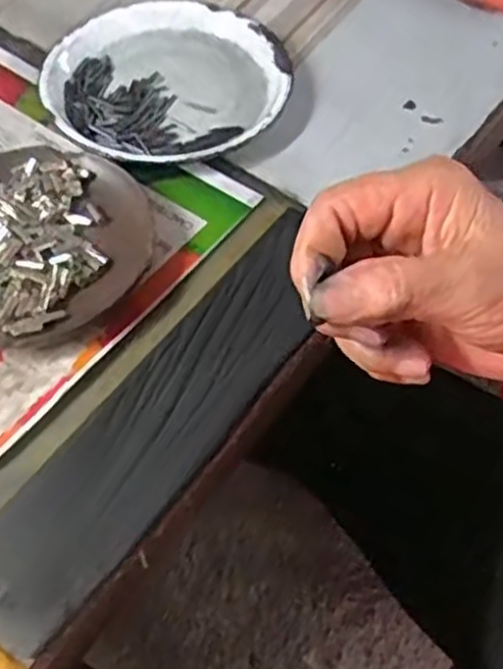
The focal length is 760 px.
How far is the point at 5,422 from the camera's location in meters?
0.322

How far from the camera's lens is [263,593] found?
93.4cm

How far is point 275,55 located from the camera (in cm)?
44.5

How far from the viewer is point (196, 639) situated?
899 mm

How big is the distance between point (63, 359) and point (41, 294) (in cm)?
3.1

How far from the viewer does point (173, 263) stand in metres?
0.367

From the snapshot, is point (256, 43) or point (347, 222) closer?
point (347, 222)

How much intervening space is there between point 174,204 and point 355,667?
26.67 inches

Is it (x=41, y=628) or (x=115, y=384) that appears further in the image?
(x=115, y=384)

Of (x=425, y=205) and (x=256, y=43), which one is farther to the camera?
(x=256, y=43)

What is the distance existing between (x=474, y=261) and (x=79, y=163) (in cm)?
21.6

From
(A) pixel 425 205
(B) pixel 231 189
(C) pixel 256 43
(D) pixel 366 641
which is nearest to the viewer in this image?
(A) pixel 425 205

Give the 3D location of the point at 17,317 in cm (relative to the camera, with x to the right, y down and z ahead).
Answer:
(-10.2, -0.7, 33.6)

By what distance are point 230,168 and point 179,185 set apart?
0.094 feet

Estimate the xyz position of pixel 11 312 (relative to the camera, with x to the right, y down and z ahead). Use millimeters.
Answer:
(-105, -9, 337)

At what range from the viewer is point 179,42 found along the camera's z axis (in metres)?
0.460

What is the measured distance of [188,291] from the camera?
357mm

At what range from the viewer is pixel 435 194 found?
0.267 meters

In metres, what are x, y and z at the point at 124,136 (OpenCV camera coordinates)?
(-0.067, -0.105, 0.411)

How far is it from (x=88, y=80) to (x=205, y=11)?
83 mm

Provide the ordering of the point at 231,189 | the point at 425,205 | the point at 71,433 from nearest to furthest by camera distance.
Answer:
the point at 425,205 → the point at 71,433 → the point at 231,189

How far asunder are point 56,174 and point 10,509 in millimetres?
170

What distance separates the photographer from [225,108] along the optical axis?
424 millimetres
